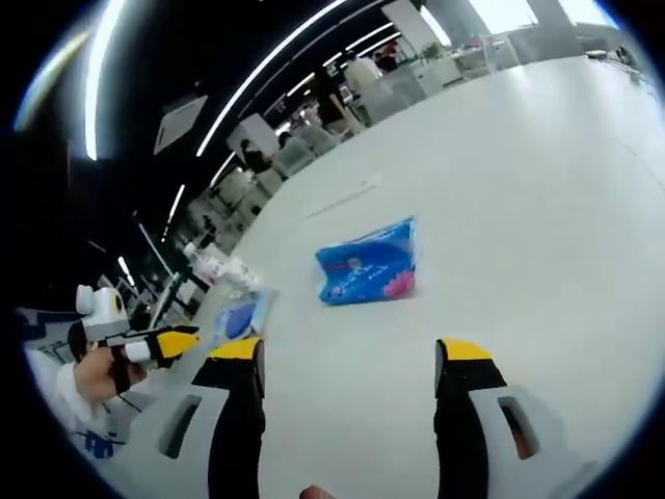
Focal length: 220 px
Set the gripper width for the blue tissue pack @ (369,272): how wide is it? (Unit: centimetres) 7.7 centimetres
